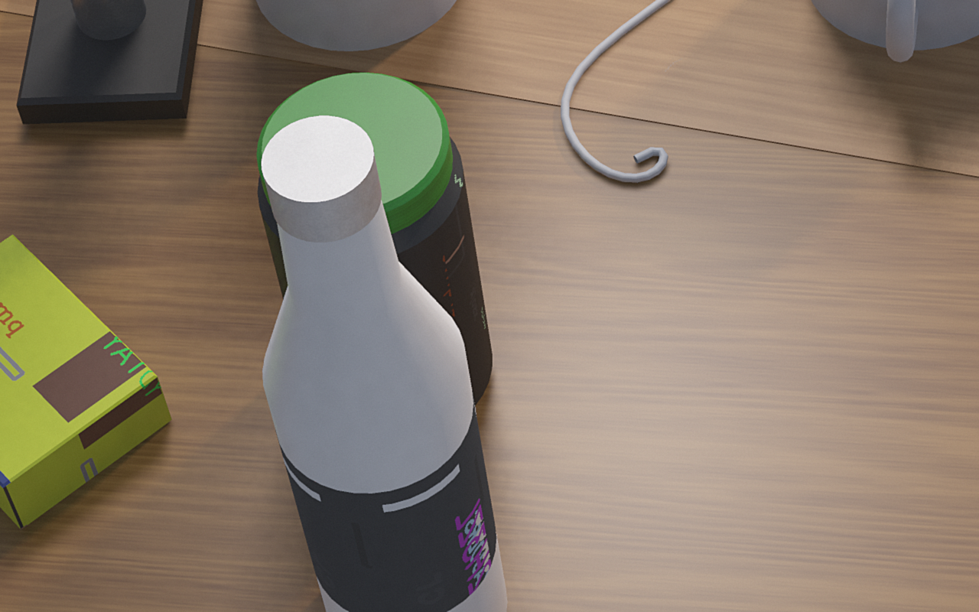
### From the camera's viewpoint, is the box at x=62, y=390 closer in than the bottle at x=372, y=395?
No

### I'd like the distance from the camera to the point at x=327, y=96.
Looks like 33.5 inches.

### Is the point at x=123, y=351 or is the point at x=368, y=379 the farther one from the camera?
The farther one is the point at x=123, y=351.

